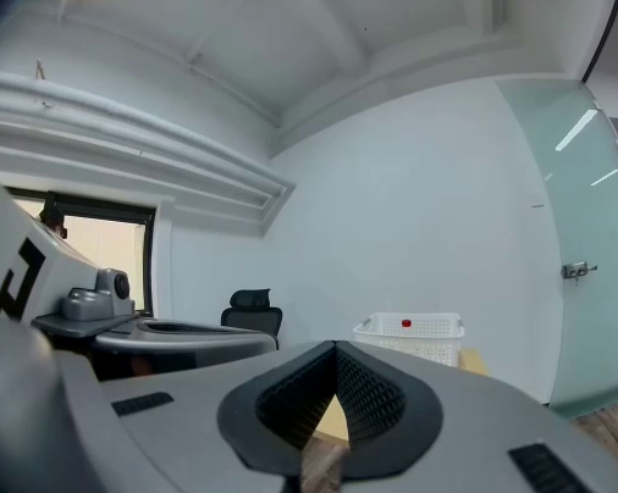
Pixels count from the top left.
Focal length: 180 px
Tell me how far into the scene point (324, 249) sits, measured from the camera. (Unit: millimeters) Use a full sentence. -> In camera coordinates, point (324, 249) has a depth of 1523 mm.
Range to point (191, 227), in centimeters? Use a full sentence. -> Point (191, 227) has a depth from the camera of 145.9 cm.
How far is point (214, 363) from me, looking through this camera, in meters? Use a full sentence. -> Measured from the camera, point (214, 363) is 0.092 m away.
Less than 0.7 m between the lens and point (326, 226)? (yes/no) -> no
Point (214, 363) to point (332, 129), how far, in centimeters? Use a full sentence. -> Point (214, 363) and point (332, 129) sit about 188.0 cm from each other.
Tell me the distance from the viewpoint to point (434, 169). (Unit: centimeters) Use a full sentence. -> In this image, the depth of point (434, 169) is roughly 101.5 cm.
